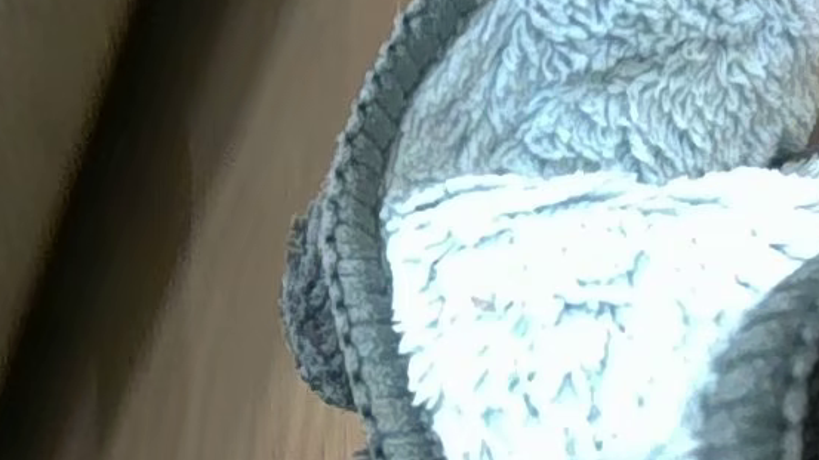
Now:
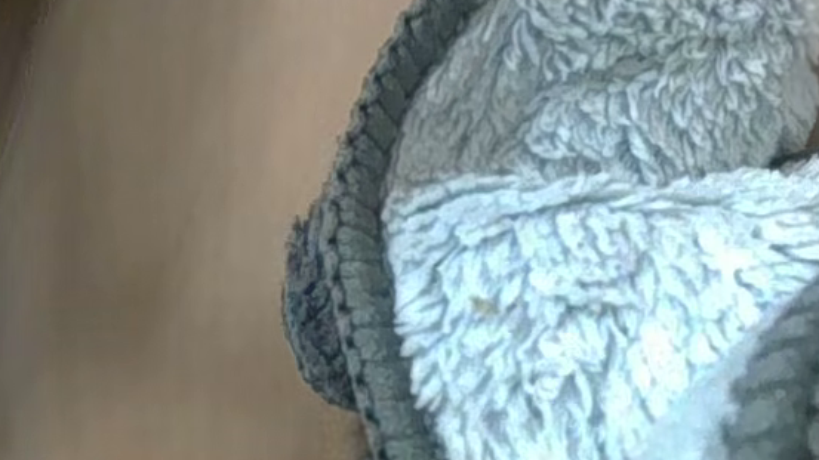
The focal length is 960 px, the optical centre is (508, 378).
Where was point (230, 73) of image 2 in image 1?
out of view
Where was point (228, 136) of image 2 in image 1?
out of view
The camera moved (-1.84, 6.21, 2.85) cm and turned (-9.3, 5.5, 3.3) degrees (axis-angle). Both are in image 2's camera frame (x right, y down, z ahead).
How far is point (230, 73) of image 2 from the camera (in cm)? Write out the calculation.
Same point in image 1: out of view, so can't triangulate
Depth ≈ 18.7 cm
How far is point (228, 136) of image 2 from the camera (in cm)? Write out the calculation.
Same point in image 1: out of view, so can't triangulate
Depth ≈ 18.9 cm
